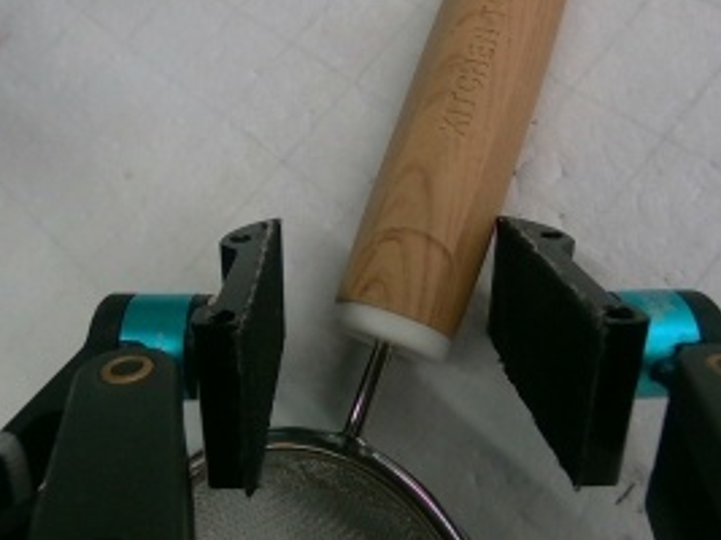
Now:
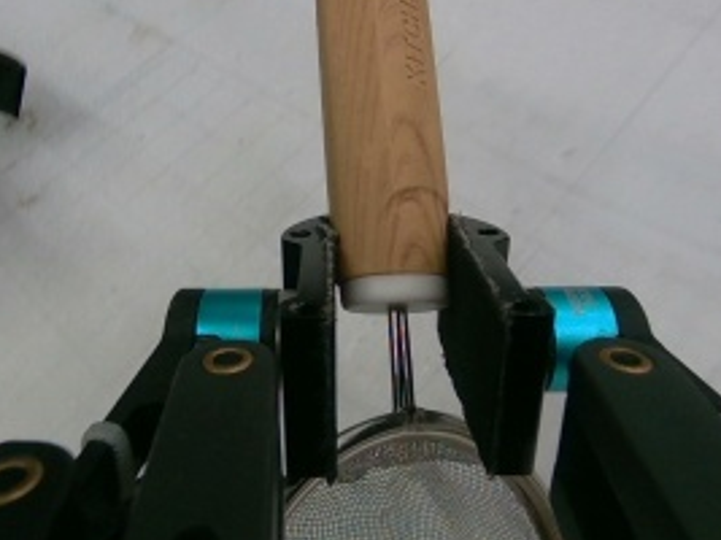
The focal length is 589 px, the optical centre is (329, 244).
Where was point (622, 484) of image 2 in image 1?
on the gripper
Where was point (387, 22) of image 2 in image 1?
moved
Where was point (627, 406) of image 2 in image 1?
on the gripper
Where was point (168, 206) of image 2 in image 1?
[196, 38]
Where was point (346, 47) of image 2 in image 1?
moved
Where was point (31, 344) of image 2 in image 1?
[18, 263]
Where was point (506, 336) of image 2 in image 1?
on the gripper
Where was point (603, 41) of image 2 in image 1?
out of view
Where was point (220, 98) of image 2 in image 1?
out of view
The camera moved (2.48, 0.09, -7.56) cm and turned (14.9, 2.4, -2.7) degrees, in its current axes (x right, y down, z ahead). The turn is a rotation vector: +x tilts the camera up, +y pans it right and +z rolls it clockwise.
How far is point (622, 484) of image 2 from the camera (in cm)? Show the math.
Same point in image 1: it moves with the camera, so can't triangulate
Estimated depth: about 5.5 cm
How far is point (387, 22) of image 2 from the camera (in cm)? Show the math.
Same point in image 1: it moved, so can't triangulate
Estimated depth: about 9.6 cm
